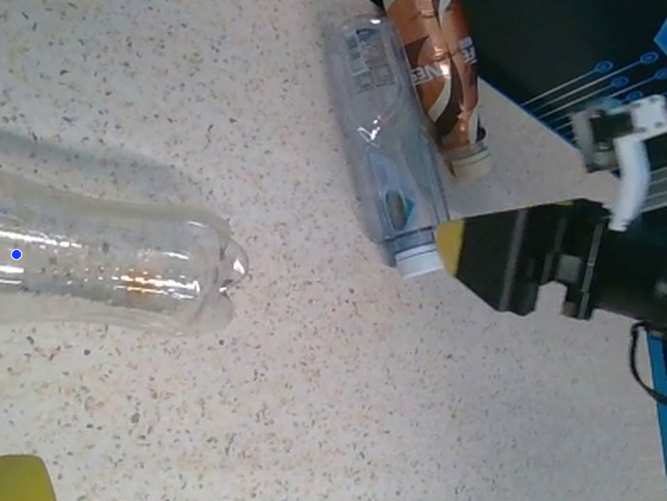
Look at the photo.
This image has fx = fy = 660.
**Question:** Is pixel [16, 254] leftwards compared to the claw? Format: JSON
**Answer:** {"value": true}

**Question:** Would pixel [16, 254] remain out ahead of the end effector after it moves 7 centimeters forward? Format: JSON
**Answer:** {"value": true}

